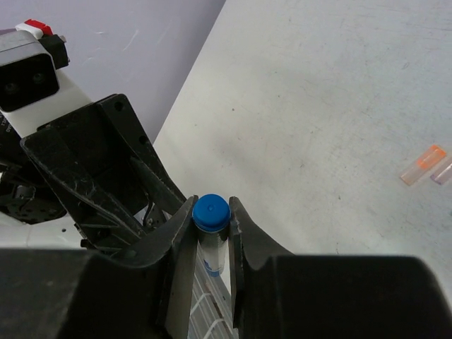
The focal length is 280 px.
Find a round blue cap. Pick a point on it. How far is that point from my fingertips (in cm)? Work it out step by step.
Where the fingertips would meet: at (214, 204), depth ~ 14.9 cm
Round blue cap: at (210, 210), depth ~ 11.0 cm
Ahead = object depth - fingertip depth = 11.0 - 14.9 = -3.9 cm
Right of the fingertips ~ 0.0 cm
Down from the fingertips ~ -0.2 cm
Distance = sqrt(ahead**2 + right**2 + down**2) = sqrt((-3.9)**2 + 0.0**2 + (-0.2)**2) = 3.9 cm
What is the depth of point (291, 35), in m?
0.431
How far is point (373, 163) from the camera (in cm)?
28.3
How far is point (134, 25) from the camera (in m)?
0.620
